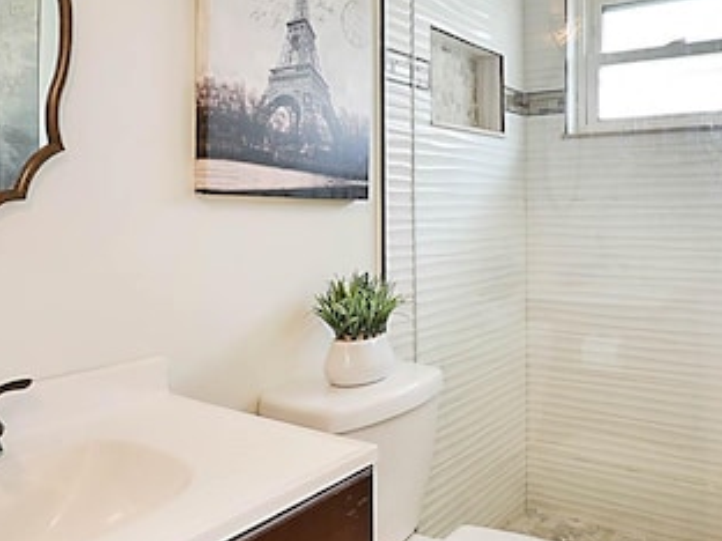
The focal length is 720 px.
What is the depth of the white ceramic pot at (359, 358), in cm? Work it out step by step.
Edge pixels: (324, 361), (394, 361)
Physical size ≈ 14.9 cm
Size in pixels = 394 − 324 = 70 px
Distance = focal length × physical size ÷ size in pixels = 720 × 14.9 ÷ 70 = 153.3 cm
